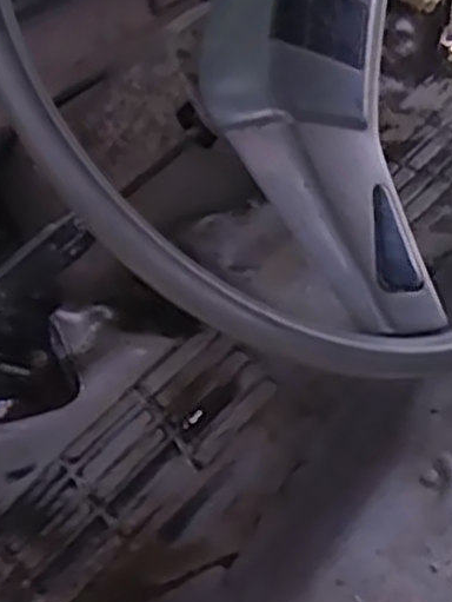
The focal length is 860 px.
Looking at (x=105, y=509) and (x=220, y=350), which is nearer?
(x=105, y=509)

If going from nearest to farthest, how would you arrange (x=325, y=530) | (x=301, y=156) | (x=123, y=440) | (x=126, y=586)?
(x=301, y=156)
(x=325, y=530)
(x=126, y=586)
(x=123, y=440)

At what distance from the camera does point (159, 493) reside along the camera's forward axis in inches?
41.58

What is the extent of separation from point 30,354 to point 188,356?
0.728 ft

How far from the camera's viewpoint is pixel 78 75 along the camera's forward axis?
671mm

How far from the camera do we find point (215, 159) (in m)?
0.508

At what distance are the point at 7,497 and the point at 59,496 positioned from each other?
0.195 feet

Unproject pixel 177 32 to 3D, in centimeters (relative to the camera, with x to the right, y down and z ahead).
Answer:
(-2.8, -15.3, 48.6)

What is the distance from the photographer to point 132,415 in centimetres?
111.3

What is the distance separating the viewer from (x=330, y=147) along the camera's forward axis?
0.436 metres

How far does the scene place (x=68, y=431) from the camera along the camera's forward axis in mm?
1094

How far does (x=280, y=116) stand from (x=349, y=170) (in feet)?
0.146

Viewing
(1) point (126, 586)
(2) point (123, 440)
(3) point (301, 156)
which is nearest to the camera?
(3) point (301, 156)

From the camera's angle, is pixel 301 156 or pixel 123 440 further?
pixel 123 440

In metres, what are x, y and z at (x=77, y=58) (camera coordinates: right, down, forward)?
(-0.115, -0.188, 0.663)

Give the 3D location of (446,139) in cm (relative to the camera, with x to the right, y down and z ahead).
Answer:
(38.6, -28.2, 148.0)

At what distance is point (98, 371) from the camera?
3.756 feet

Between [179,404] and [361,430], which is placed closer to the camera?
[361,430]

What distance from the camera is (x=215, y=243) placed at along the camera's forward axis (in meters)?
1.225

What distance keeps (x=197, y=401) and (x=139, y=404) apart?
7.5 cm

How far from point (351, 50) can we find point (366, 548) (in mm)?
464

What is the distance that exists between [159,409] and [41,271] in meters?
0.719

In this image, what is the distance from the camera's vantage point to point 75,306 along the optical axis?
117.7cm
